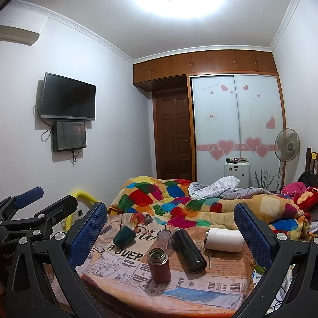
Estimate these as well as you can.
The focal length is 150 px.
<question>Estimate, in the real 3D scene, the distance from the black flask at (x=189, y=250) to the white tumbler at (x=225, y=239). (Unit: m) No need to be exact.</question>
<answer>Around 0.13 metres, point to point.</answer>
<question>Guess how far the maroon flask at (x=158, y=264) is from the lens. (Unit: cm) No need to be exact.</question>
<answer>It's 33 centimetres away.</answer>
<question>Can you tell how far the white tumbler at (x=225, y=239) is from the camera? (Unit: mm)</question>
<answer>I'd say 424 millimetres.</answer>
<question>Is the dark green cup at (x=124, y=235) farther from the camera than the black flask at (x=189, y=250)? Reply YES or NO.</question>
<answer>YES</answer>
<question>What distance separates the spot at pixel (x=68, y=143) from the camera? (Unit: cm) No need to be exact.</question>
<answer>Approximately 129 centimetres.</answer>
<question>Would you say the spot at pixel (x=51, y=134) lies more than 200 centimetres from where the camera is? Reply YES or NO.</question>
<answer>NO</answer>
